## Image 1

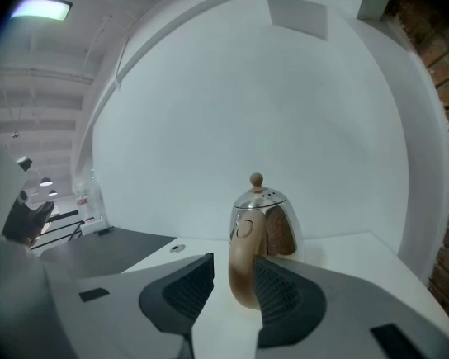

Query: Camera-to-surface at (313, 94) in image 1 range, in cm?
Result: About 29.6 centimeters from the camera.
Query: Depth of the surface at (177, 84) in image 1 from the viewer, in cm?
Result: It's about 51.7 centimeters away.
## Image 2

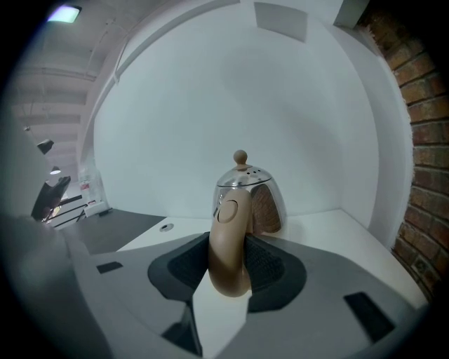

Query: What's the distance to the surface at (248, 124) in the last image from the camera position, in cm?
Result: I'd say 32.0 centimeters.
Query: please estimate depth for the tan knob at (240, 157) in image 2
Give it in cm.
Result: The tan knob at (240, 157) in image 2 sits about 15.9 centimeters away.
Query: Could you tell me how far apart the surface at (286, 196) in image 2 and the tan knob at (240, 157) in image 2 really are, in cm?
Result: About 26.5 centimeters apart.
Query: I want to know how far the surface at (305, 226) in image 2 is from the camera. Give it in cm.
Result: The camera is 26.5 centimeters from the surface at (305, 226) in image 2.
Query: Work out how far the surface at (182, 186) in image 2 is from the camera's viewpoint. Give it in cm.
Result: I'd say 44.7 centimeters.
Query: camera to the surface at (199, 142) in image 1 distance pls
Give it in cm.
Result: 47.6 centimeters.
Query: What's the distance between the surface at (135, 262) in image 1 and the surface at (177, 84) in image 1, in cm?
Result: My estimate is 80.0 centimeters.
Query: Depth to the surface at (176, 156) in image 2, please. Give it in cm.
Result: Maybe 42.8 centimeters.
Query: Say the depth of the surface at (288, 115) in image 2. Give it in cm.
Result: Close to 27.5 centimeters.
